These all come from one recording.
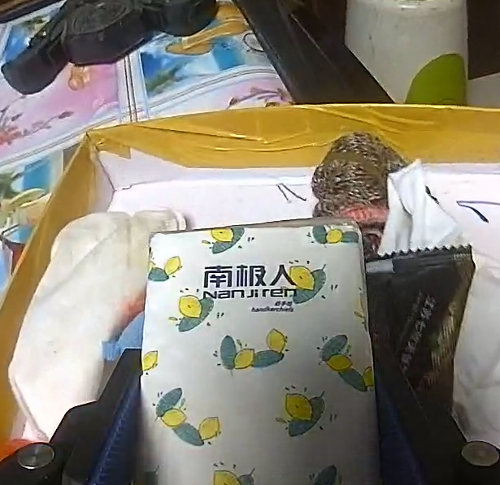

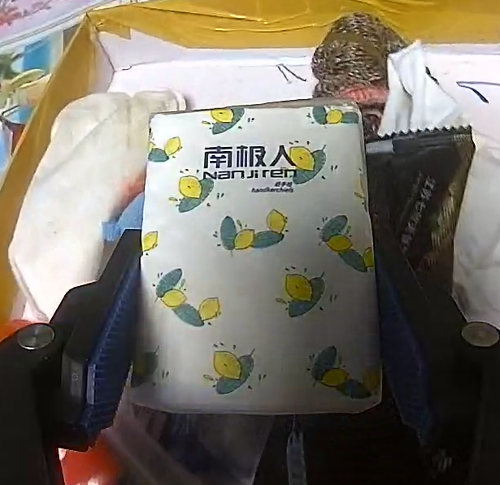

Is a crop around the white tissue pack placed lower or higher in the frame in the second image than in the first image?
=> Higher.
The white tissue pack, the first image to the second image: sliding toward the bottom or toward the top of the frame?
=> Toward the top.
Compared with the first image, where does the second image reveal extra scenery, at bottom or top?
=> Bottom.
